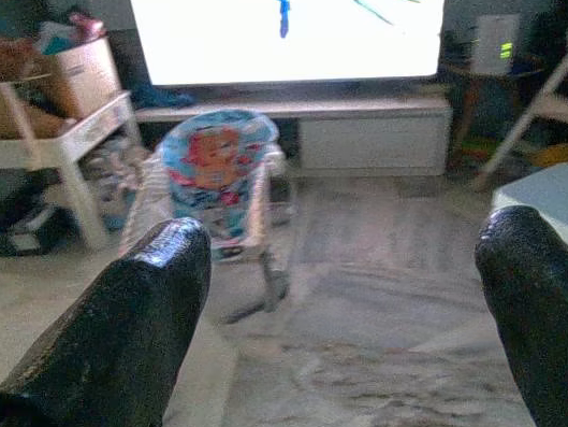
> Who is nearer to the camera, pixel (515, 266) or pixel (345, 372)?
Pixel (515, 266).
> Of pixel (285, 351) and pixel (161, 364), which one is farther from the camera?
Pixel (285, 351).
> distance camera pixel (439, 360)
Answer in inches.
Around 40.0 in.
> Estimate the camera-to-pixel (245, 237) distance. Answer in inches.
Around 45.5 in.
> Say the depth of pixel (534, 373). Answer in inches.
Around 3.0 in.
